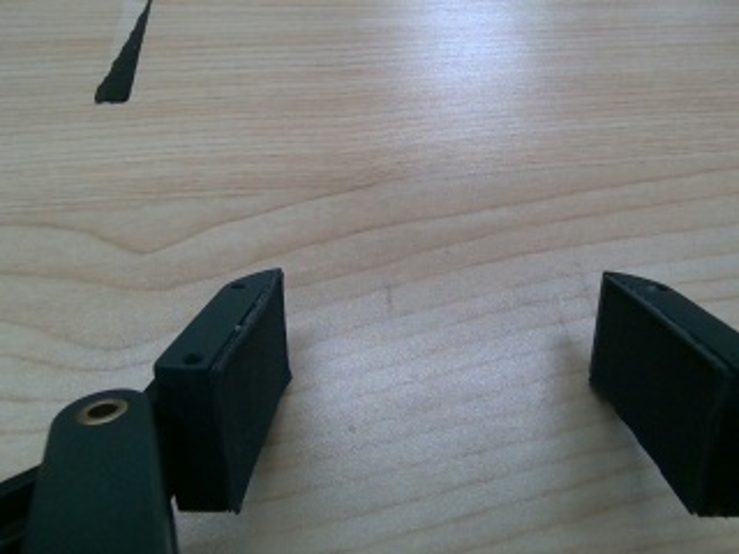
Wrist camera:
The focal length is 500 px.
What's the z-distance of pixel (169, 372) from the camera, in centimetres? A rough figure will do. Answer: 7 cm
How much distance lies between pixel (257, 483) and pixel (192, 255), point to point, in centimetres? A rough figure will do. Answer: 6 cm
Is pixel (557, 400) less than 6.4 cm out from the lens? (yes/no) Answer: no
